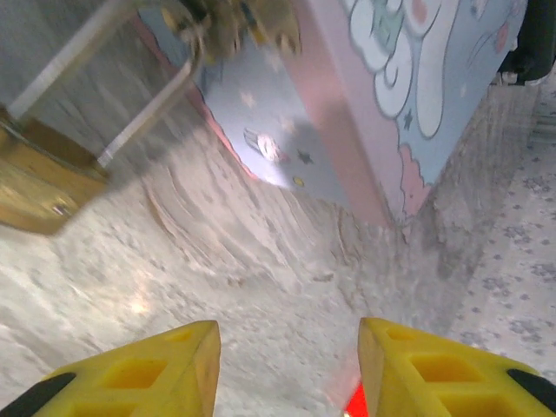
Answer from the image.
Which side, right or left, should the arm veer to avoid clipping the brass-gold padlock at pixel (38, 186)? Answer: right
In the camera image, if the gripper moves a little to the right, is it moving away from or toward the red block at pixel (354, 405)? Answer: toward
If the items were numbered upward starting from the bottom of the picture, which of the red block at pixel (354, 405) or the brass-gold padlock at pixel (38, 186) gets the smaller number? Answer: the red block
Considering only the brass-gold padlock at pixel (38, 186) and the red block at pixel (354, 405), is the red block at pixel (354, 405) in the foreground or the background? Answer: the background
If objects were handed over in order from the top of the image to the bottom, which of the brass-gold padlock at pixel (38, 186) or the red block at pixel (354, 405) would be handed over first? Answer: the brass-gold padlock
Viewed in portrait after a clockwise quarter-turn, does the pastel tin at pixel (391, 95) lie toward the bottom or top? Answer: bottom
